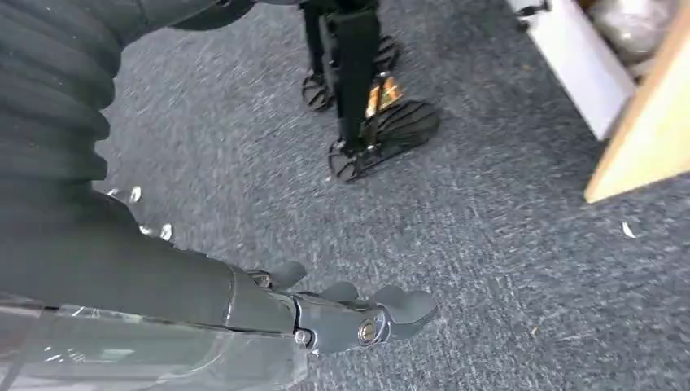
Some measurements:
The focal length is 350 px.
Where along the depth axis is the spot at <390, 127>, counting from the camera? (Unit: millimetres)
Measured from the camera, the spot at <390, 127> is 727 mm away.

